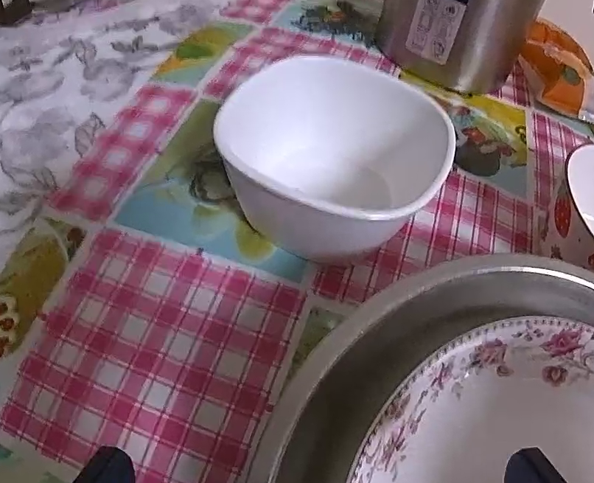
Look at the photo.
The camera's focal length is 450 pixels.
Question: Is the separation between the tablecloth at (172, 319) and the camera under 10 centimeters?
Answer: no

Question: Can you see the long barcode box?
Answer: no

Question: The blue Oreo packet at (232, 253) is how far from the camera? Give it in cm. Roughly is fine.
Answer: I can't spot any blue Oreo packet.

